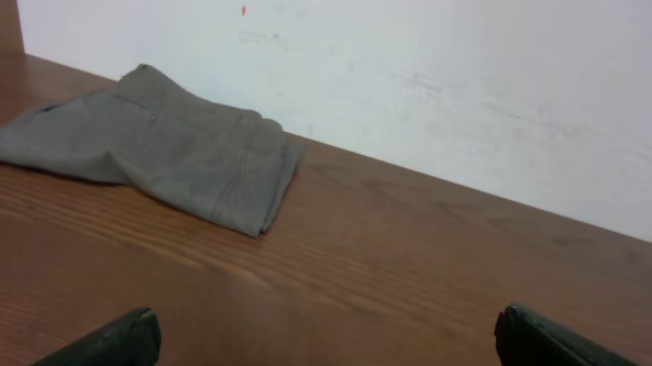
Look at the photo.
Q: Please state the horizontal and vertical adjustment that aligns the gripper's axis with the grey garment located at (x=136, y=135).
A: Left 21.6 cm and down 4.0 cm
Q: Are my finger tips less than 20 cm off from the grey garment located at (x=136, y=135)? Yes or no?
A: No
